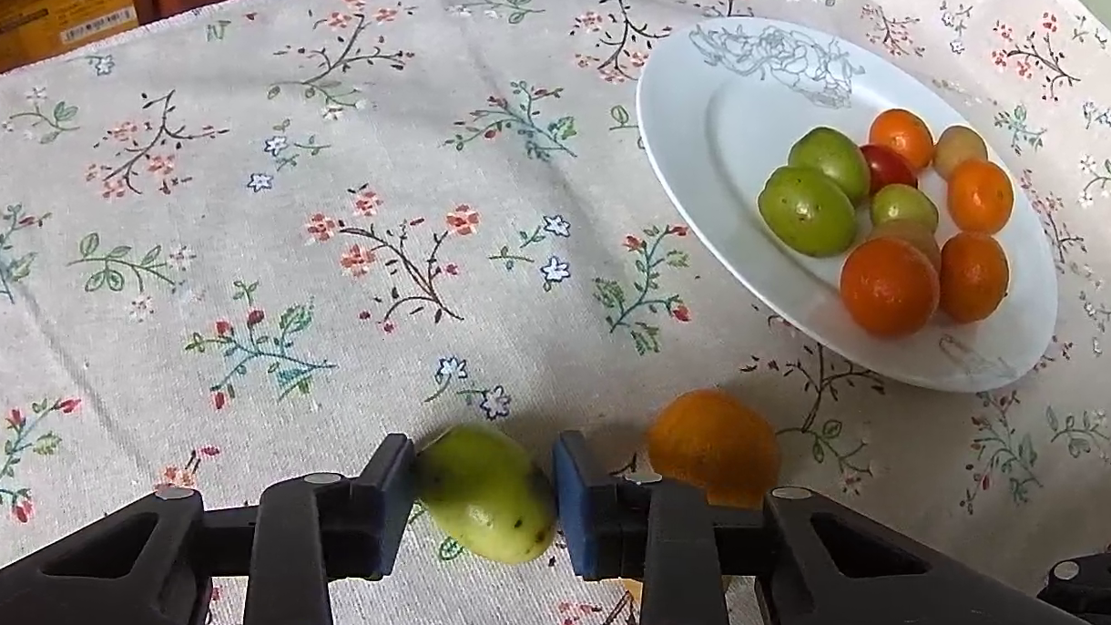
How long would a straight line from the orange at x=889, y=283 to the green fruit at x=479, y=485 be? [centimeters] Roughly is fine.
about 13 centimeters
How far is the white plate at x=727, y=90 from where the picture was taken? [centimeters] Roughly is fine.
about 27 centimeters
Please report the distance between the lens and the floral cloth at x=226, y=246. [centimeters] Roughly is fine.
about 20 centimeters
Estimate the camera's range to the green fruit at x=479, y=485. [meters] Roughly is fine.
about 0.14 meters
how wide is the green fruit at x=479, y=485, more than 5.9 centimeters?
no
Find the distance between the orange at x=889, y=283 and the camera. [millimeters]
about 178 millimeters
